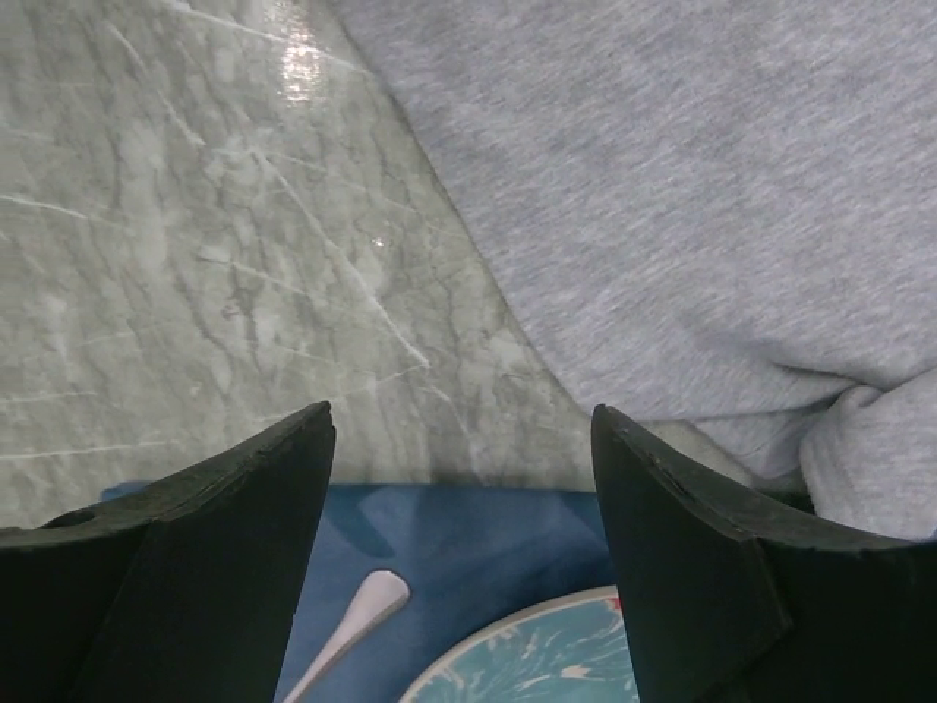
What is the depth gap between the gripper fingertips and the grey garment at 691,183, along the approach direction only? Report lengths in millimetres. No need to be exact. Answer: 81 millimetres.
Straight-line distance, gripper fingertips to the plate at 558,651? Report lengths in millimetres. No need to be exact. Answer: 119 millimetres.
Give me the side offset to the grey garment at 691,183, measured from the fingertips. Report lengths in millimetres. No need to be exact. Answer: 74 millimetres right.
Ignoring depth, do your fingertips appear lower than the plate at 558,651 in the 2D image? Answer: No.
